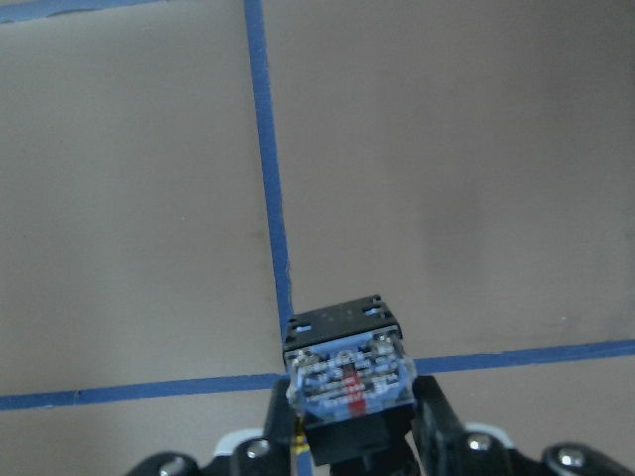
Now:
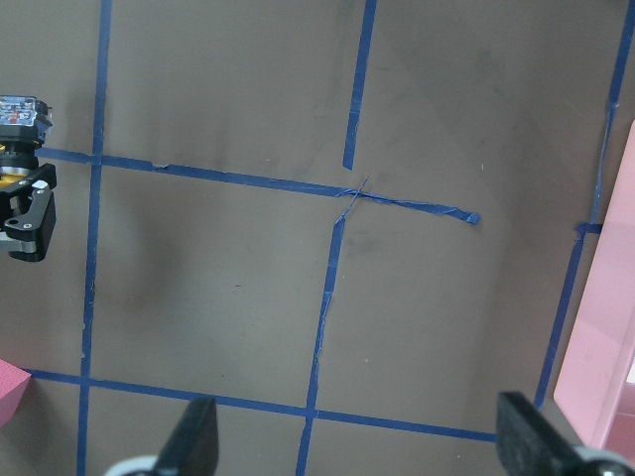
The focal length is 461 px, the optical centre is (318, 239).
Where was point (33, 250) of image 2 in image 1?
moved
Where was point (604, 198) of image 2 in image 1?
out of view
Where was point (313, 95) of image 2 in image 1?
[618, 204]
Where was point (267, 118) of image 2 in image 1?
[551, 255]
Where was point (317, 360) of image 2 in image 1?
out of view
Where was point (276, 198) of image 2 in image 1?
[586, 373]
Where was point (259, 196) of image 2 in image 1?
[559, 376]
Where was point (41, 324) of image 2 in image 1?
out of view
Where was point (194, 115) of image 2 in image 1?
[435, 277]
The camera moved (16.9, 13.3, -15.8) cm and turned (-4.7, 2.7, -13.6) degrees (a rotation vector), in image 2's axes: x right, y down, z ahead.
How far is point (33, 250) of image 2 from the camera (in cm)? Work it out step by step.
Same point in image 1: it moved, so can't triangulate
Depth by eye ≈ 34.6 cm
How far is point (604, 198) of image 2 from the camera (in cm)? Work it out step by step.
Same point in image 1: out of view, so can't triangulate
Depth by eye ≈ 44.2 cm
